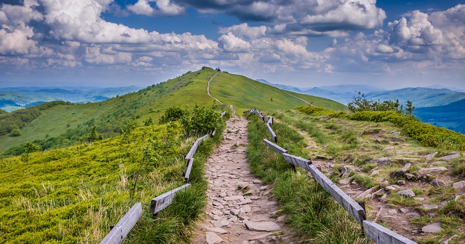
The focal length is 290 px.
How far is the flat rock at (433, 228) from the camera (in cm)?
461.1
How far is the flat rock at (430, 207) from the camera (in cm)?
525.0
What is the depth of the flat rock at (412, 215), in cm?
519.1
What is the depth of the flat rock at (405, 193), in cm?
596.1
